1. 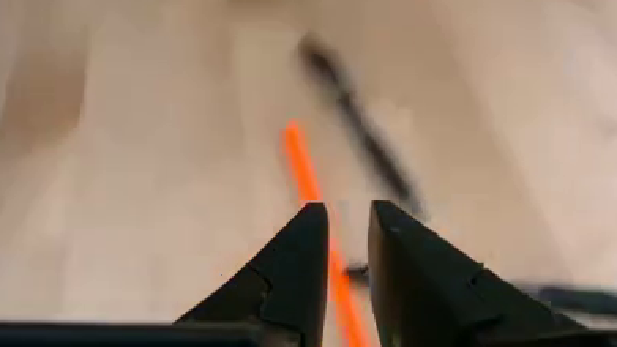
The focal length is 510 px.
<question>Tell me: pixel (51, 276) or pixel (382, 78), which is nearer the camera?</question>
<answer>Pixel (51, 276).</answer>
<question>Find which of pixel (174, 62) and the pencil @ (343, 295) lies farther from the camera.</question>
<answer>Pixel (174, 62).</answer>
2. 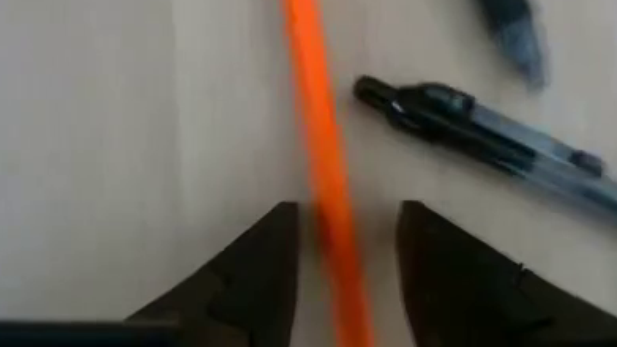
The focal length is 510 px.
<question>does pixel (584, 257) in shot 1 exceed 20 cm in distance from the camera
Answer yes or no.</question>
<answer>Yes.</answer>
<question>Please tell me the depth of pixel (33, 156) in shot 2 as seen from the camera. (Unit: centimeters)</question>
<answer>10.4 cm.</answer>
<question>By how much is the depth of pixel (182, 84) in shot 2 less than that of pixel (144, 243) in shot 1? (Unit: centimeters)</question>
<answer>14.4 cm.</answer>
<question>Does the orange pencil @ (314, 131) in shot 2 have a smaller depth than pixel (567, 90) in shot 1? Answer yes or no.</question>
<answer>Yes.</answer>
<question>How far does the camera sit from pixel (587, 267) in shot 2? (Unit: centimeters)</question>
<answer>11.3 cm.</answer>
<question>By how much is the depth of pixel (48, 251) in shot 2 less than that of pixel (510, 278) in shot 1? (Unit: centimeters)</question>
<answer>14.0 cm.</answer>
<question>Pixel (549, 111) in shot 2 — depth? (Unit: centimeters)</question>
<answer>11.4 cm.</answer>
